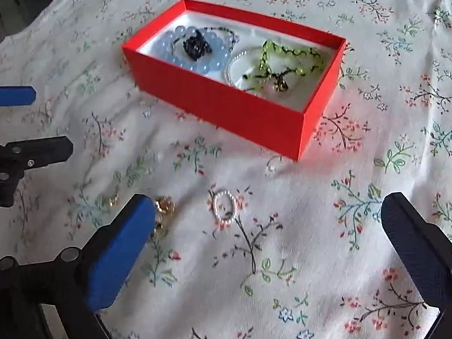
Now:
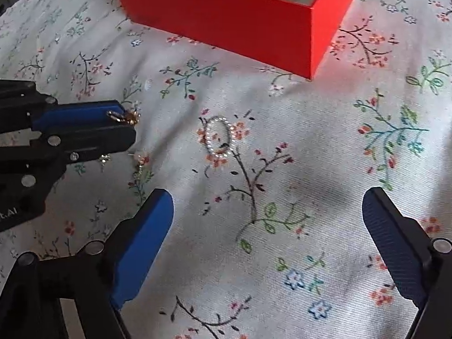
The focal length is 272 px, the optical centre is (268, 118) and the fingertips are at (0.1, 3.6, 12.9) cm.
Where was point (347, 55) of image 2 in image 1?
[327, 141]
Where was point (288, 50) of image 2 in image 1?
[281, 140]
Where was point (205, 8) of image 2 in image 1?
[213, 98]
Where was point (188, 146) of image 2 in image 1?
[199, 212]
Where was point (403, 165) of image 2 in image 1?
[368, 231]
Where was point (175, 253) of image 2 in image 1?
[191, 296]
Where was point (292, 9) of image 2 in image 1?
[288, 113]
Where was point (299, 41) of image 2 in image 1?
[291, 135]
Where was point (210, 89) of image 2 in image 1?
[217, 167]
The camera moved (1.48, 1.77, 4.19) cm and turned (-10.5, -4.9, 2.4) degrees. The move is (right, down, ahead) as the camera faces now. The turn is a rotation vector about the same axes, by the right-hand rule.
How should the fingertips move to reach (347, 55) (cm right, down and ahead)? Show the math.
Match in image 1: (327, 141)
Lens distortion: too large to triangulate
Estimated depth ≈ 16.9 cm
Right of the camera ≈ 5.1 cm
Down from the camera ≈ -4.1 cm
From the fingertips = (right, down, depth) − fingertips = (5.1, -4.1, 16.9) − (0.1, 3.6, 12.9) = (5.0, -7.7, 4.0) cm
Between the fingers? no
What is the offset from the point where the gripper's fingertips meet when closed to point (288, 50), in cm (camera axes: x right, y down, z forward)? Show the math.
Match in image 1: (281, 140)
Lens distortion: small
Without the rotation = (281, 140) rotated by (10.5, 4.9, -2.4) degrees = (304, 89)
Parallax in y = 89 − 50 = 39 px
Pixels from centre = 89 − 118 = -29 px
Depth = (focal length × move down − pixels from centre × move ahead) / parallax = (272 × 1.77 − (-29) × 4.19) / 39 = (481.44 − (-121.51)) / 39 = 602.95 / 39 = 15.5 cm
Right of the camera = (x − centre x) × depth / focal length = (288 − 268) × 15.5 / 272 = 1.1 cm
Down from the camera = (y − centre y) × depth / focal length = (50 − 118) × 15.5 / 272 = -3.9 cm
From the fingertips = (right, down, depth) − fingertips = (1.1, -3.9, 15.5) − (0.1, 3.6, 12.9) = (1.0, -7.5, 2.6) cm
Between the fingers? no
